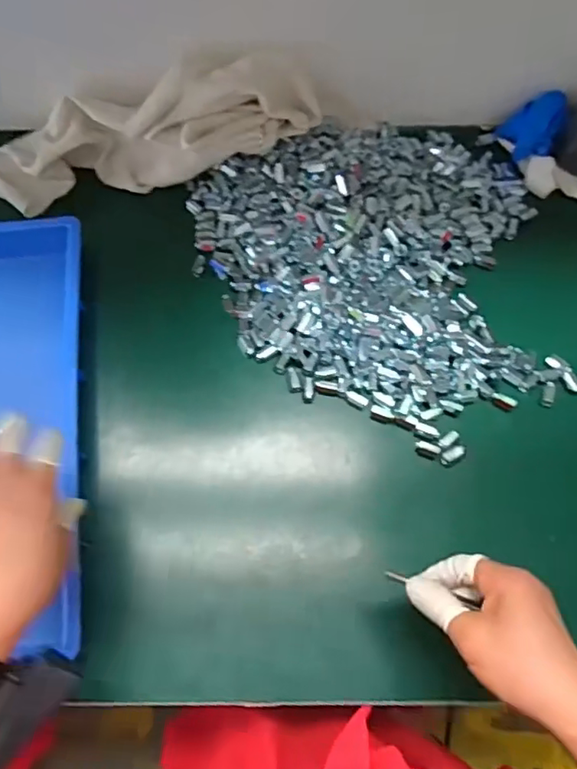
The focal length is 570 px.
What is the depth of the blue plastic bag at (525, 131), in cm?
64.3
